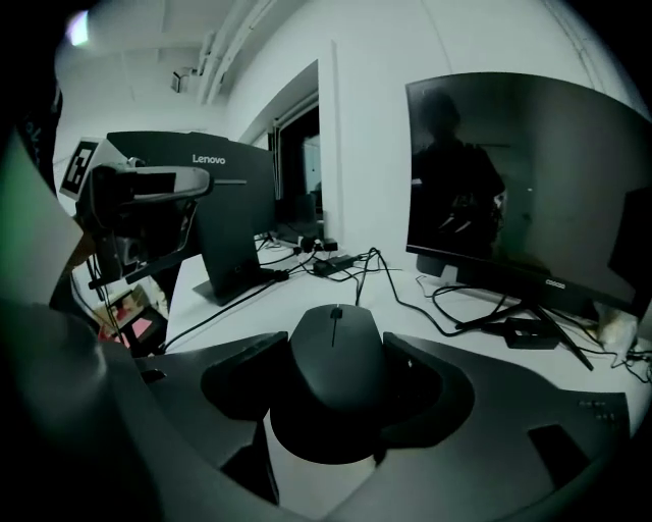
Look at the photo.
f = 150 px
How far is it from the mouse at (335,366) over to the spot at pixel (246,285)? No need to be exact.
0.41m
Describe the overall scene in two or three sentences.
A dark gripper holds a black computer mouse above a white table. Monitors and tangled black cables sit on the table, and one screen reflects a dark figure. Behind them are white walls, with pipes running near the ceiling.
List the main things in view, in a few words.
Computer mouse, monitors, black cables, white table, dark gripper
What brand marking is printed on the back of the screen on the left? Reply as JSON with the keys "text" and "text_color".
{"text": "Lenovo", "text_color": "white"}
